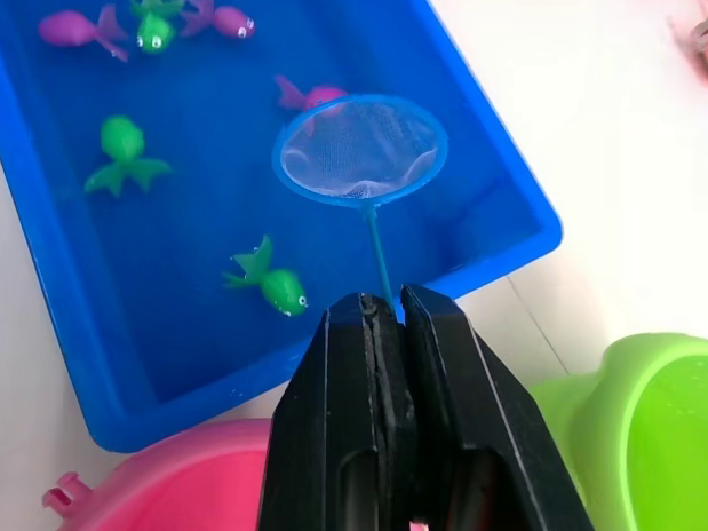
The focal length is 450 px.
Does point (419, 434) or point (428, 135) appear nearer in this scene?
point (419, 434)

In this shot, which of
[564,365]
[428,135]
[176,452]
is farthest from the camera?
[564,365]

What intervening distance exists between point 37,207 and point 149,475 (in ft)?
0.31

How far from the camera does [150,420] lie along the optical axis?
136mm

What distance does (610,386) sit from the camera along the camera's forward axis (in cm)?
16.7

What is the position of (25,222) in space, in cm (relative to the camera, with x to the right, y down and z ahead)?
(-10.6, -1.4, 14.3)

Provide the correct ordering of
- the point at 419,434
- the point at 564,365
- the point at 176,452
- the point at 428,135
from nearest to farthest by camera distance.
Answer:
the point at 419,434, the point at 176,452, the point at 428,135, the point at 564,365

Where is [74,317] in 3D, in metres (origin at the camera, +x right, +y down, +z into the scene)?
(-0.087, 0.016, 0.138)

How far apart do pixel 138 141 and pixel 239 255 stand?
72 mm

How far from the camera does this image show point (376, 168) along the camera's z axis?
0.19 meters

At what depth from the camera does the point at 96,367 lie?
13.6 centimetres

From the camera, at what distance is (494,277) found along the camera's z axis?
0.610ft

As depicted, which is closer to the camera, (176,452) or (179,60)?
(176,452)

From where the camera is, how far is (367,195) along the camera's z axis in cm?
17.8

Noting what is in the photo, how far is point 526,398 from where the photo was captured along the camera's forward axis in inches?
2.45

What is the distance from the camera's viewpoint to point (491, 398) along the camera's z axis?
6.1 cm

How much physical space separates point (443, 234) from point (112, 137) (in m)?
0.17

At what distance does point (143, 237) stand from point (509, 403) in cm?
18.6

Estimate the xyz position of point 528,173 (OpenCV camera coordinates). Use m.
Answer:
(0.080, -0.042, 0.204)

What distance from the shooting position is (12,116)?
154mm

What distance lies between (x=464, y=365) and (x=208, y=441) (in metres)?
0.09

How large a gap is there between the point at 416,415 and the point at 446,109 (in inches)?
7.56
